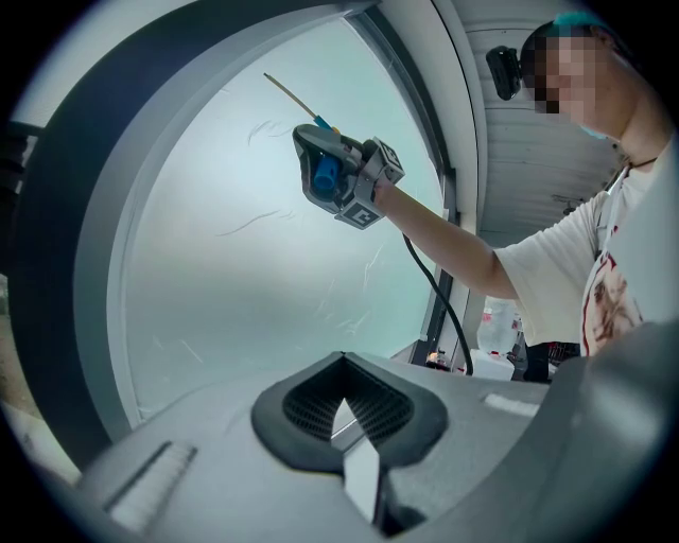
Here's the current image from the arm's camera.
Where along the depth axis is the spot at <399, 302>, counting from the camera?
A: 11.9 inches
B: 42.3 inches
C: 18.2 inches
D: 27.7 inches
Answer:
D
Does the spot at <280, 329> appear deeper in the image than the spot at <469, 202>?
A: Yes
B: No
Answer:
B
Find the depth of the spot at <417, 321>.
A: 24.3 inches
B: 77.7 inches
C: 43.4 inches
D: 13.6 inches
Answer:
C
What's the spatial distance between the spot at <399, 302> and the spot at <280, 329>?
A: 22.6 inches
B: 34.2 inches
Answer:
A
For the spot at <366, 215> and the spot at <307, 314>, which is farther from the camera?
A: the spot at <307, 314>
B: the spot at <366, 215>
Answer:
A
Could you estimate how far the spot at <226, 163> is from the camera?
A: 6.5 inches
B: 10.3 inches
Answer:
A
What's the 3D distance the spot at <417, 321> to the spot at <307, 314>?
A: 41.6 inches
B: 25.7 inches
C: 67.2 inches
D: 108.7 inches
Answer:
A
